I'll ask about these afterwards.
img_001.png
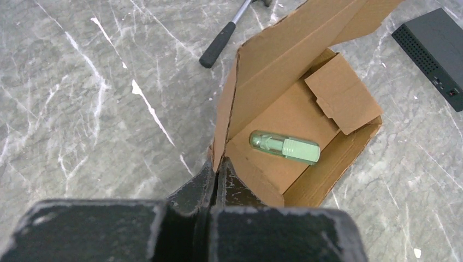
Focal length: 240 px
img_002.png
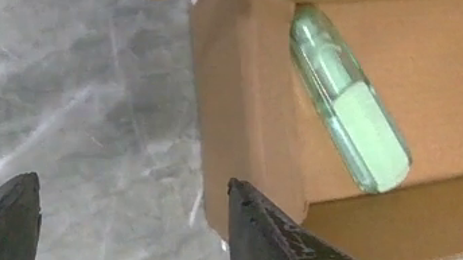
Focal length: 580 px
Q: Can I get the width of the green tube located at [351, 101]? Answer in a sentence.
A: The true width of the green tube located at [351, 101] is 1.0 inches.
